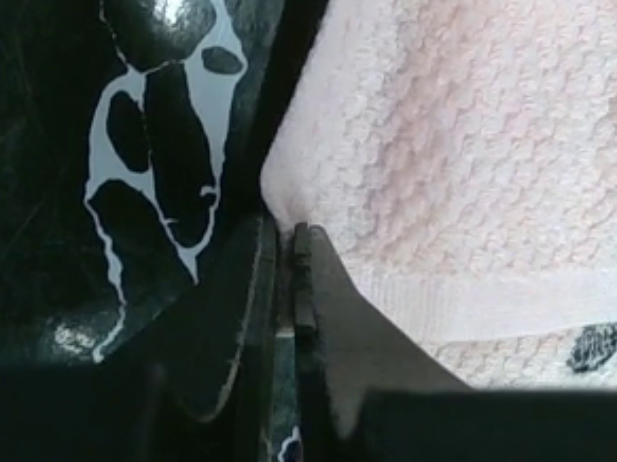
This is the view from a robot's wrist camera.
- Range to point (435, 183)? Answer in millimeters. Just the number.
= 157
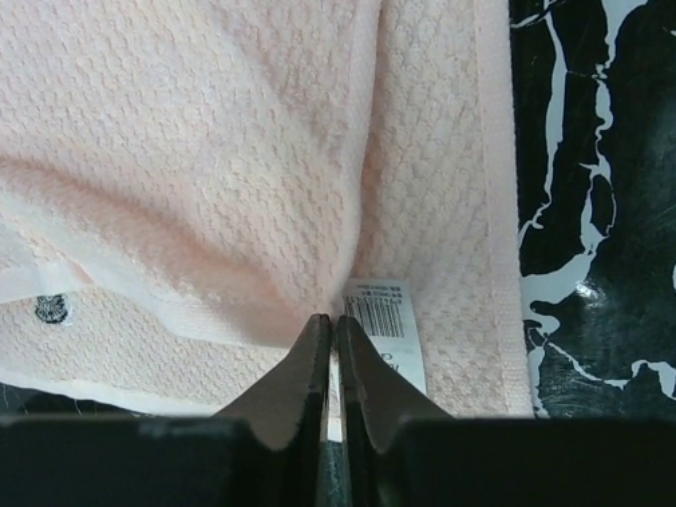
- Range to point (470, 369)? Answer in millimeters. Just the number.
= 150
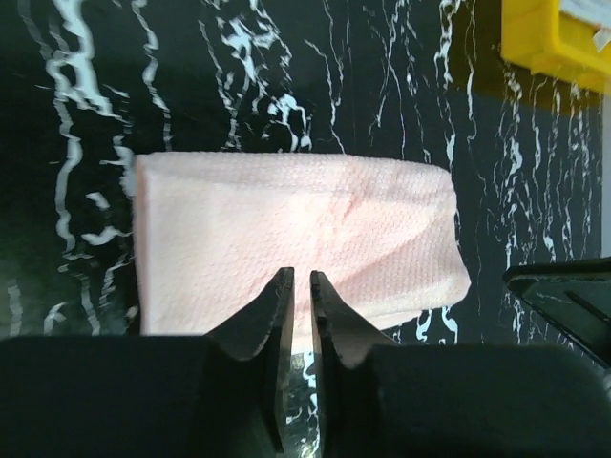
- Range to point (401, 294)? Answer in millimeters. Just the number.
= 287
